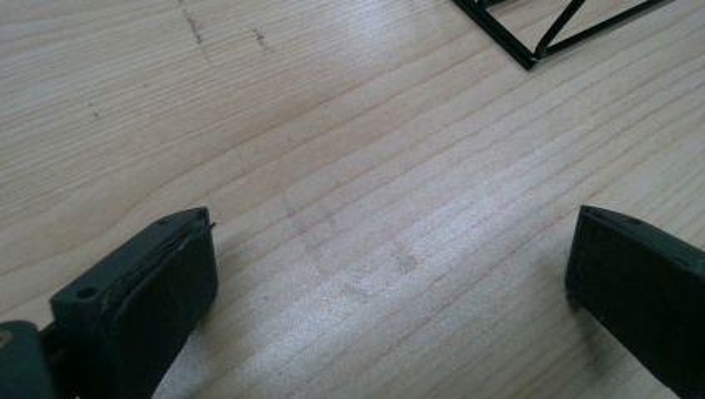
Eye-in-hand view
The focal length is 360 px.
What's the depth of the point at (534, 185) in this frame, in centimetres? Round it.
Approximately 11 cm.
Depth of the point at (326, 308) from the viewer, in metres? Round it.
Approximately 0.10 m.
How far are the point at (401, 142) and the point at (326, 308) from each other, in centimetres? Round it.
Approximately 6 cm.
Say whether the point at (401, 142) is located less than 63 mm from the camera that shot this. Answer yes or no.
No.
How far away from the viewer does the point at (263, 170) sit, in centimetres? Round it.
Approximately 12 cm.
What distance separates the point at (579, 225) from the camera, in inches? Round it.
Approximately 3 in.
